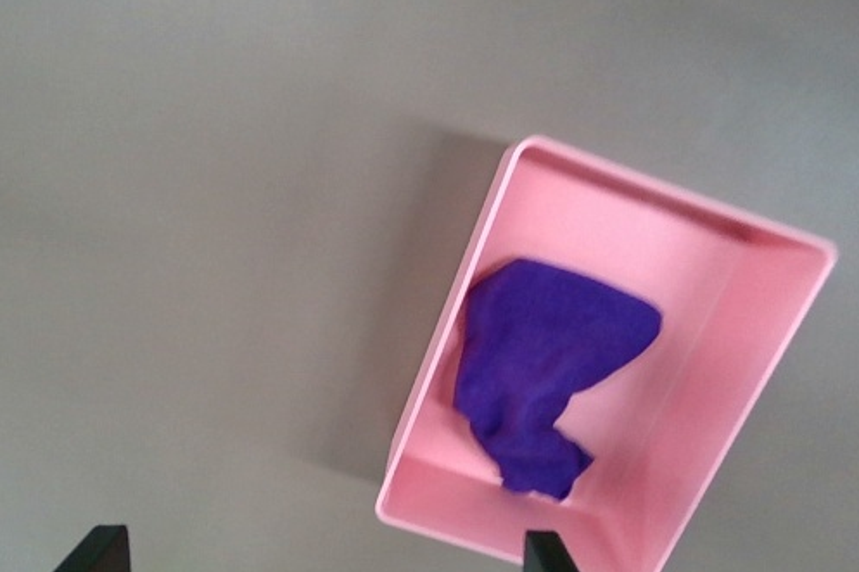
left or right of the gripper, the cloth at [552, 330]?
Right, judging by the image.
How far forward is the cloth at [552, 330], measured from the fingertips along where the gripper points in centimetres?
Estimated 39.8 centimetres.
